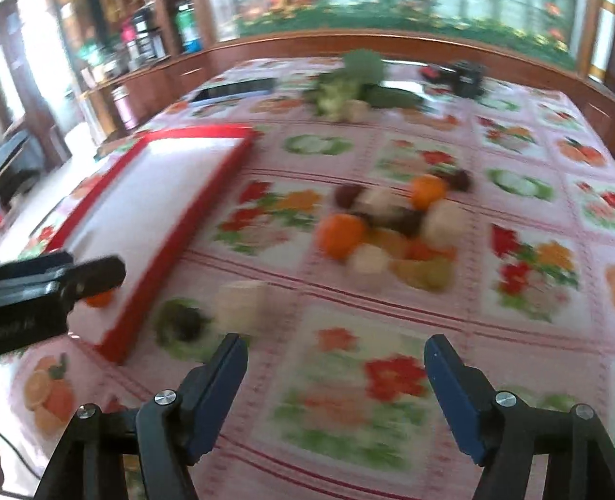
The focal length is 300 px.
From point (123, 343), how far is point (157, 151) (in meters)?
0.313

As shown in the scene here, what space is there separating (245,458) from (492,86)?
26.40 inches

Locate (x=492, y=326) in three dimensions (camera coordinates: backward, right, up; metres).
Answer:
(-0.171, 0.127, -0.052)

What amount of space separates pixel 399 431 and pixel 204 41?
168.0 centimetres

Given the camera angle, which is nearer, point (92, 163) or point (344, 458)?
point (344, 458)

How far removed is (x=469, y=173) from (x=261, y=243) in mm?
226

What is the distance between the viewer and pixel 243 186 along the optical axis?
304 mm

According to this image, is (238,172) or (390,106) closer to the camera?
(238,172)

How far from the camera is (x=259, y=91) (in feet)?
1.574

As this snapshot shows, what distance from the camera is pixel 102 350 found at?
0.168 metres

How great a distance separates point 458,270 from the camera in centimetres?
20.5

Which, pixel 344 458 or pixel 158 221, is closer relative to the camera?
pixel 344 458

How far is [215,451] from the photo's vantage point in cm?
14.3

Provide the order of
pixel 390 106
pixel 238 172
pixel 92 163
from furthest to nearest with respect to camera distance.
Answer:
pixel 92 163
pixel 390 106
pixel 238 172

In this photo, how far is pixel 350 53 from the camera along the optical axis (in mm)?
407

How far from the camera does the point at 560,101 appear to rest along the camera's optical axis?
1.232 ft

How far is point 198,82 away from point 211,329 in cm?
156.4

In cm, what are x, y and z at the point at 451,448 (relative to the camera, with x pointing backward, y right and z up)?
(-12.7, 8.0, -11.4)

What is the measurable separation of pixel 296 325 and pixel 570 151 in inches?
17.01

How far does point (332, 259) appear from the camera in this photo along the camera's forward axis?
0.747ft

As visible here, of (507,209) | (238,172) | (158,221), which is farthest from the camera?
(238,172)

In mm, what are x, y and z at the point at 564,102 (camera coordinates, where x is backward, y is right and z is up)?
(-372, 508, 309)

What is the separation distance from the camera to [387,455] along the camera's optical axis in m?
0.132
